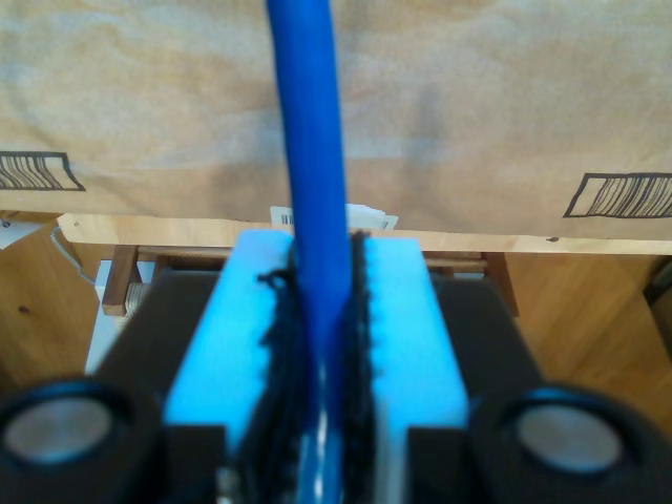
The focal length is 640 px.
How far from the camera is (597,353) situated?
82.12 inches

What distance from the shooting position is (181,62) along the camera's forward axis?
0.302m

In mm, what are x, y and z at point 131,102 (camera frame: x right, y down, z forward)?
(-104, -72, 315)

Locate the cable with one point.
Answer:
(315,159)

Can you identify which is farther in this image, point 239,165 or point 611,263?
point 611,263

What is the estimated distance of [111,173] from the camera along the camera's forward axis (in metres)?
0.345

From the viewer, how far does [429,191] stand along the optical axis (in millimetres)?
354

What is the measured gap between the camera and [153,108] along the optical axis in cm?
31.7

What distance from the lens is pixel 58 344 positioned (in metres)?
1.983

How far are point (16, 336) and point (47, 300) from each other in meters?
0.226

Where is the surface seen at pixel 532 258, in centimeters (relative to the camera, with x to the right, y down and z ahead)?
(51.2, 2.4, 173.8)

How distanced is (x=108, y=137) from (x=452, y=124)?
0.175 m

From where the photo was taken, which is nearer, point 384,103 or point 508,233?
point 384,103

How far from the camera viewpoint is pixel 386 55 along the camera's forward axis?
0.305 metres

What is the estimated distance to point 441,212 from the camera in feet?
1.205

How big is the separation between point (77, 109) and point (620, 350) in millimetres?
2066

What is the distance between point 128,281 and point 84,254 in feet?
1.624

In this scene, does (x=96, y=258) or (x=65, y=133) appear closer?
(x=65, y=133)
